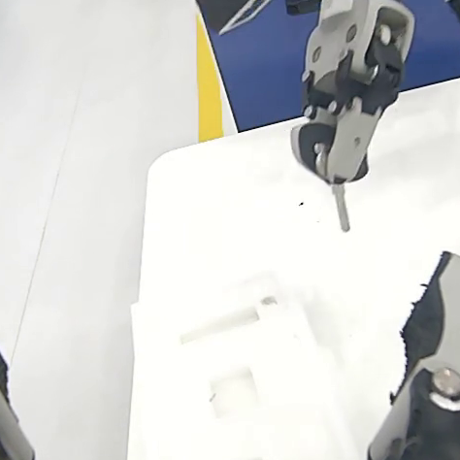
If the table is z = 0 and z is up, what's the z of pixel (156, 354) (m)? 0.030
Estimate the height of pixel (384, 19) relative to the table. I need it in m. 0.335
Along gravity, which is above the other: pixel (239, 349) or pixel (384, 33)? pixel (384, 33)
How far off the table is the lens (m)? 0.495
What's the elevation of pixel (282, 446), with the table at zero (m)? 0.030
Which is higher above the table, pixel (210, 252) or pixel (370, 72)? pixel (370, 72)
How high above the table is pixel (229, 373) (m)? 0.025
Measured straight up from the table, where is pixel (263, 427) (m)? 0.029
